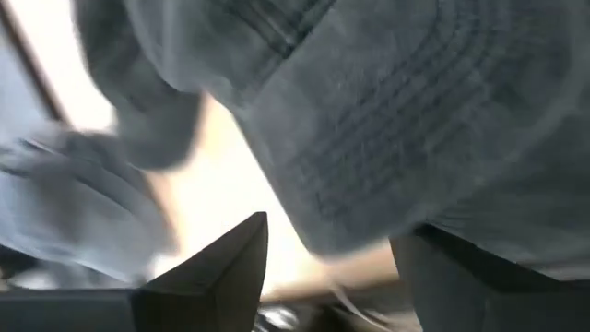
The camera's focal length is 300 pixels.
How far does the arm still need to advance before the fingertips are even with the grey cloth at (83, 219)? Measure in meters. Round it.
0.21
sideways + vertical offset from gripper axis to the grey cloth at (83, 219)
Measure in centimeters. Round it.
left 27, then down 12
